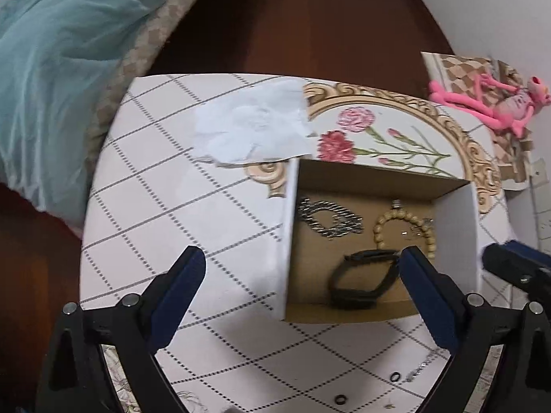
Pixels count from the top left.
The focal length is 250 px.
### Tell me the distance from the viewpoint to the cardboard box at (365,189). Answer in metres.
0.237

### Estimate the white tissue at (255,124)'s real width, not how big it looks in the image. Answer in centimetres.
12.9

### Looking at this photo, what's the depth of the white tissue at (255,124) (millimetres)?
261

